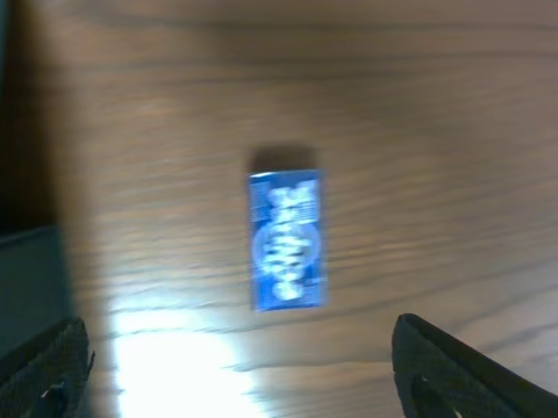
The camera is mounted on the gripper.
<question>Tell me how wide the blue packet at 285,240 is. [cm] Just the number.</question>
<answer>3.9</answer>
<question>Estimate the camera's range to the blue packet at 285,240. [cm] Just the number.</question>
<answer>20.7</answer>
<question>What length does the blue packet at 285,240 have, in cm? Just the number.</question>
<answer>7.7</answer>
